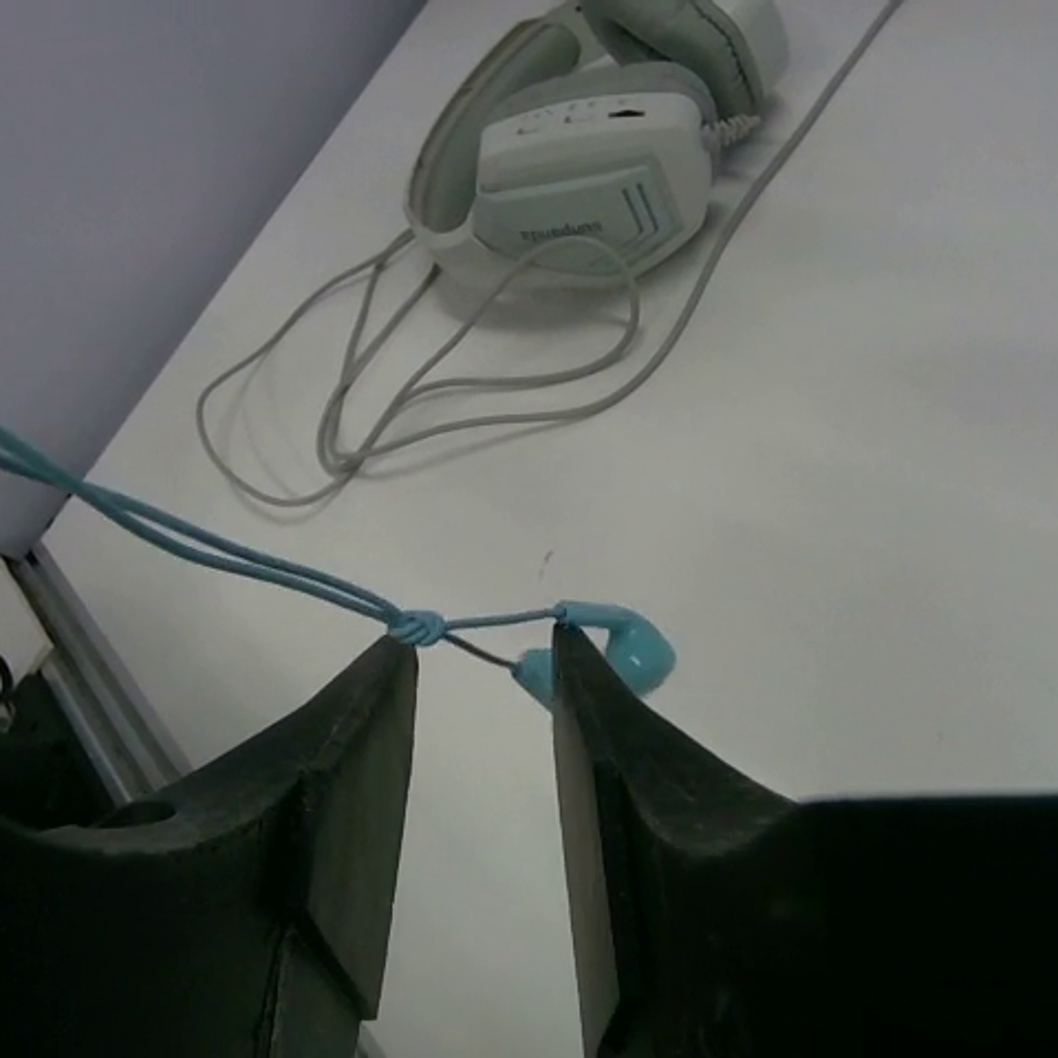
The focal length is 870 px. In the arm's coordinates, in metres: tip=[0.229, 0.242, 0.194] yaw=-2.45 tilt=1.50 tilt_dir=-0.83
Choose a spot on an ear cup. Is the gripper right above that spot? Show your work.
Ear cup: at (693, 34)
Where the gripper would land: (798, 864)
Gap right in the image ≈ 0.046 m (as if seen from straight overhead; perspective puts the point's pixel left of the landing spot)
Gap up in the image ≈ 0.308 m
Image right, in the arm's axes = (cos(yaw), sin(yaw)) = (cos(-2.45), sin(-2.45)) = (-0.770, -0.638)
Image up, in the arm's axes = (-sin(yaw), cos(yaw)) = (0.638, -0.770)
Move = gap right × image right + gap up × image up = 0.046 × (-0.770, -0.638) + 0.308 × (0.638, -0.770) = (0.161, -0.267) m
Target = tip + move = (0.229, 0.242) + (0.161, -0.267) = (0.390, -0.025) m
Distance to move = √(0.161² + (-0.267)²) = 0.312 m
Lined up (within 0.02 m)? 0.312 ≥ 0.02, so no
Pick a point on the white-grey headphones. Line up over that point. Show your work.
White-grey headphones: at (549, 144)
Where the gripper would land: (798, 864)
Gap right in the image ≈ -0.019 m
Gap up in the image ≈ 0.265 m
Image right, in the arm's axes = (cos(yaw), sin(yaw)) = (cos(-2.45), sin(-2.45)) = (-0.770, -0.638)
Image up, in the arm's axes = (-sin(yaw), cos(yaw)) = (0.638, -0.770)
Move = gap right × image right + gap up × image up = -0.019 × (-0.770, -0.638) + 0.265 × (0.638, -0.770) = (0.184, -0.192) m
Target = tip + move = (0.229, 0.242) + (0.184, -0.192) = (0.413, 0.050) m
Distance to move = √(0.184² + (-0.192)²) = 0.266 m
Lined up already (within 0.02 m)? 0.266 ≥ 0.02, so no
